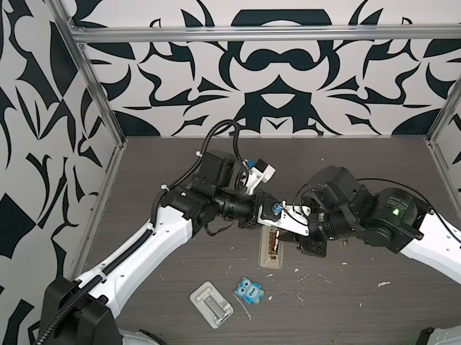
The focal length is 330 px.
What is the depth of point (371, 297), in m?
0.863
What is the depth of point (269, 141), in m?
1.241
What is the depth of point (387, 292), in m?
0.875
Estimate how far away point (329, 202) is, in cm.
50.8
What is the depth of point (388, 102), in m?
1.184
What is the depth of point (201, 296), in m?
0.841
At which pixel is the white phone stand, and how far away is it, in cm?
(216, 309), 82.1 cm
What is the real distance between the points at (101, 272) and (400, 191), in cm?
42.9
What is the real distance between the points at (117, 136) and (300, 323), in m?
0.914
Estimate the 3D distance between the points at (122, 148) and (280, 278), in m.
0.763
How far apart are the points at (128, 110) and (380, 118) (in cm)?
91.4
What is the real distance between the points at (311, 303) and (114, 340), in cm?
53.1
